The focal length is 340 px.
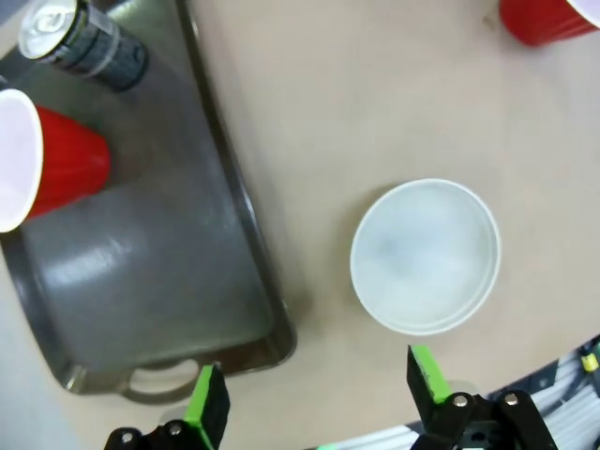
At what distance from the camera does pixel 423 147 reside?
0.887ft

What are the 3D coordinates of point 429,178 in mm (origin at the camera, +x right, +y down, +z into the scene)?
(118, -46, 275)

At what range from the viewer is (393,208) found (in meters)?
0.263

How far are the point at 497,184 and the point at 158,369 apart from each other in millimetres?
368

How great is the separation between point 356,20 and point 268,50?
8.0cm

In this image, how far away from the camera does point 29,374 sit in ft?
0.961

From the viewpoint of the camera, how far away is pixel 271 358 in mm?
285

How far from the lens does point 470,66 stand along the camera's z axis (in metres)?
0.257

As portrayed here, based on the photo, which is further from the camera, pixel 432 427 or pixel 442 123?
pixel 442 123

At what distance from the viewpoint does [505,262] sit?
0.291 meters

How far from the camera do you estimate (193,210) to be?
266mm

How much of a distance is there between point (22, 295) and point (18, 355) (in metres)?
0.095

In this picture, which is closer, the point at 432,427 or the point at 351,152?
the point at 432,427

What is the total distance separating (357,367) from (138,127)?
29.4cm

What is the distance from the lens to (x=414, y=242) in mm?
268

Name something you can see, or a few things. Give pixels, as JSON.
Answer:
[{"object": "black can", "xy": [80, 42]}]

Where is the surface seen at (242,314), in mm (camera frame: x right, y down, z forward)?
(-43, 71, 284)
